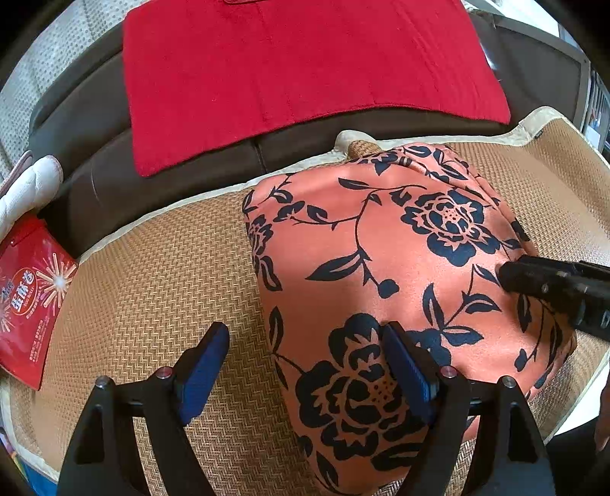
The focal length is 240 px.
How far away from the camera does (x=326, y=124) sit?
0.363 m

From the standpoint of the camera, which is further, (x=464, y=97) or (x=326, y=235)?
(x=464, y=97)

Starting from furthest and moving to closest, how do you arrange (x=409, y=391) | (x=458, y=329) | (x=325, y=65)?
(x=325, y=65) → (x=458, y=329) → (x=409, y=391)

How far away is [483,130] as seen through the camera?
39.0 cm

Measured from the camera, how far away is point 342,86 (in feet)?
1.089

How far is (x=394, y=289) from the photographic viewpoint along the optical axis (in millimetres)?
136

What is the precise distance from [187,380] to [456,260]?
0.170 meters

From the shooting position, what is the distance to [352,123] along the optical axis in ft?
1.203

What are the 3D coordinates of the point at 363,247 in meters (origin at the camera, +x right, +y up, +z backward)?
(0.041, 0.009, -0.157)

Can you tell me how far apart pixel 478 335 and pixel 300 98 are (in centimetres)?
41.6

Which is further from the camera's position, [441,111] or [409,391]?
[441,111]

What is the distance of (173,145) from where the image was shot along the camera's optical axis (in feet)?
1.111

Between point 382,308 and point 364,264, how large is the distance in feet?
0.108

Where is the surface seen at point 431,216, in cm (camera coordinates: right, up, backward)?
(10.2, 3.4, -16.4)

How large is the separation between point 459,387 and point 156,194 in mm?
490

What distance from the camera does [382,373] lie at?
0.108 meters

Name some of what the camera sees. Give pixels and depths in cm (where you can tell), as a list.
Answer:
- red cloth (305, 76): 31.7 cm
- woven straw mat (153, 275)
- red snack packet (31, 301)
- brown sofa (114, 153)

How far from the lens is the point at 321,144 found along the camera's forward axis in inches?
15.12
